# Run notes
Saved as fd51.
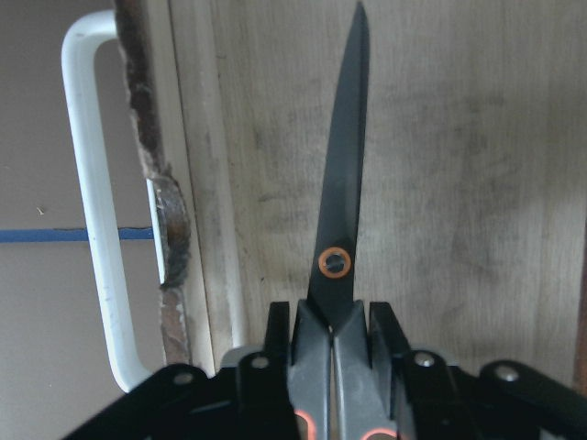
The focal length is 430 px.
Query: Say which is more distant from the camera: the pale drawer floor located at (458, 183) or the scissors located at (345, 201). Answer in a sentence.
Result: Ranking the pale drawer floor located at (458, 183) and the scissors located at (345, 201) by depth, the farther comes out as the pale drawer floor.
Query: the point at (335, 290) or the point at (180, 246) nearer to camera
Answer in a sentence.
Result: Between the point at (335, 290) and the point at (180, 246), the one closer to the camera is the point at (335, 290).
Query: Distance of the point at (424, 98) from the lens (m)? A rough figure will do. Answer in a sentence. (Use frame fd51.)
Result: The z-distance from the camera to the point at (424, 98) is 0.21 meters.
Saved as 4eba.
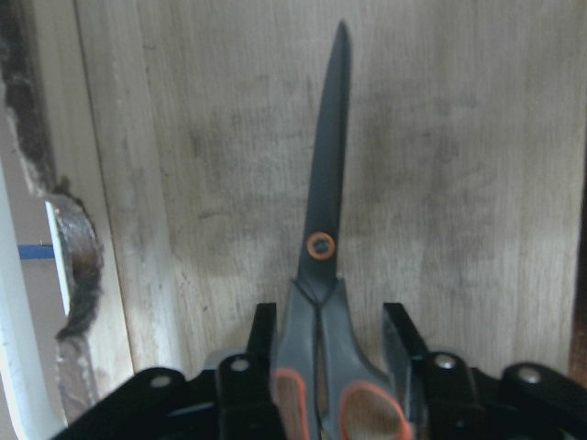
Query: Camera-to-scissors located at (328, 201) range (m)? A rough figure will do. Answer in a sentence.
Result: Measured from the camera, the scissors located at (328, 201) are 0.17 meters away.
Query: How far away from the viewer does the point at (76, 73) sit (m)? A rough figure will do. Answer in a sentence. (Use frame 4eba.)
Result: The distance from the camera to the point at (76, 73) is 0.13 meters.
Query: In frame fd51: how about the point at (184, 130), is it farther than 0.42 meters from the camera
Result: Nope.
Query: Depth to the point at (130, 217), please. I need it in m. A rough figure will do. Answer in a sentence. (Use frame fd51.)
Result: The distance from the camera to the point at (130, 217) is 0.33 meters.
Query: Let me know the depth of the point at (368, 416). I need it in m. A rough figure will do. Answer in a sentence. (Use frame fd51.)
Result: Relative to the camera, the point at (368, 416) sits at a depth of 0.14 meters.
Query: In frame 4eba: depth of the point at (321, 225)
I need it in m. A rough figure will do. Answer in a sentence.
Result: Measured from the camera, the point at (321, 225) is 0.17 meters away.
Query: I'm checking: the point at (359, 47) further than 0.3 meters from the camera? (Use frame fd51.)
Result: Nope.
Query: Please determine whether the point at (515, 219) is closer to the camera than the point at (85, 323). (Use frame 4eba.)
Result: Nope.
